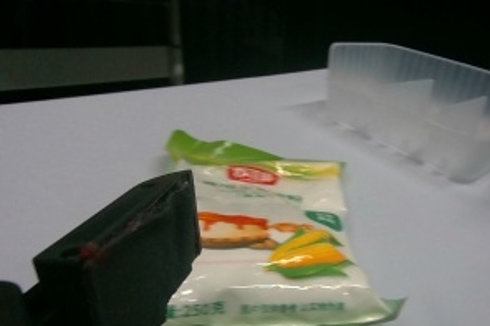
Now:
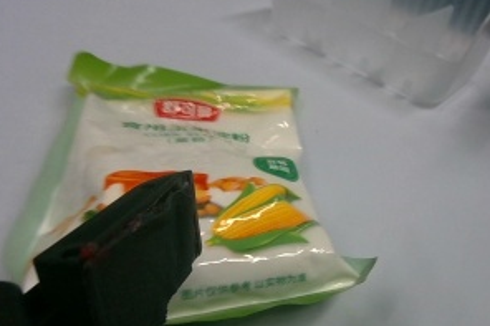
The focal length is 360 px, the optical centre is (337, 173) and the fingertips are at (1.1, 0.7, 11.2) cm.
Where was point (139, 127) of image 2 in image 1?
[215, 185]
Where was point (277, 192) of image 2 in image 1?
[322, 236]
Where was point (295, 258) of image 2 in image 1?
[335, 290]
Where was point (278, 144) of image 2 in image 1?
[326, 205]
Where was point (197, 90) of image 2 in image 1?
[262, 160]
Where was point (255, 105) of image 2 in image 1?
[308, 173]
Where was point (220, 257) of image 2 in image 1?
[274, 282]
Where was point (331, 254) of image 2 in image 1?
[367, 288]
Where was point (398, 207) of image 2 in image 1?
[433, 265]
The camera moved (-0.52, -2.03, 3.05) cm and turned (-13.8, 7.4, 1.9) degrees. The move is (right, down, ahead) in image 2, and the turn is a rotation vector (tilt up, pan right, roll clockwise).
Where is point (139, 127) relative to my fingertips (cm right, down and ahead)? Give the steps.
In image 1: (215, 185)
Lens distortion: small
Without the rotation = (215, 185) rotated by (13.8, -7.4, -1.9) degrees = (156, 101)
Parallax in y = 101 - 127 = -26 px
Pixels from centre = 101 - 173 = -72 px
Depth = (focal length · move down - pixels from centre · move ahead) / parallax = (360 · (-2.03) - (-72) · 3.05) / (-26) = (-730.8 - (-219.6)) / (-26) = -511.2 / (-26) = 19.7 cm
Right of the camera = (x - centre x) · depth / focal length = (139 - 337) · 19.7 / 360 = -10.8 cm
Down from the camera = (y - centre y) · depth / focal length = (127 - 173) · 19.7 / 360 = -2.5 cm
Offset = (right, down, depth) - fingertips = (-10.8, -2.5, 19.7) - (1.1, 0.7, 11.2) = (-11.9, -3.2, 8.5) cm
Would the fingertips close on that exact spot? no
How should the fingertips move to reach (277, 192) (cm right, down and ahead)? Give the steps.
In image 1: (322, 236)
Lens distortion: small
Without the rotation = (322, 236) rotated by (13.8, -7.4, -1.9) degrees = (276, 150)
Parallax in y = 150 - 192 = -42 px
Pixels from centre = 150 - 173 = -23 px
Depth = (focal length · move down - pixels from centre · move ahead) / parallax = (360 · (-2.03) - (-23) · 3.05) / (-42) = (-730.8 - (-70.15)) / (-42) = -660.65 / (-42) = 15.7 cm
Right of the camera = (x - centre x) · depth / focal length = (277 - 337) · 15.7 / 360 = -2.6 cm
Down from the camera = (y - centre y) · depth / focal length = (192 - 173) · 15.7 / 360 = 0.8 cm
Offset = (right, down, depth) - fingertips = (-2.6, 0.8, 15.7) - (1.1, 0.7, 11.2) = (-3.7, 0.1, 4.5) cm
Would the fingertips close on that exact spot? no
